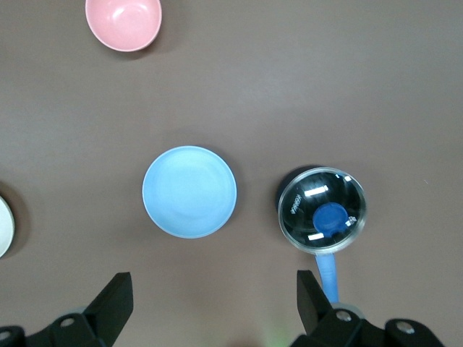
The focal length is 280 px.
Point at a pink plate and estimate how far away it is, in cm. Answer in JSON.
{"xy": [126, 25], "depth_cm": 55.2}
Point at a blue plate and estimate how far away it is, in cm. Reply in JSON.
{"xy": [189, 191], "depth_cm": 61.8}
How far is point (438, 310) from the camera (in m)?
0.664
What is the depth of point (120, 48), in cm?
54.7
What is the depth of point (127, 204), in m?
0.628
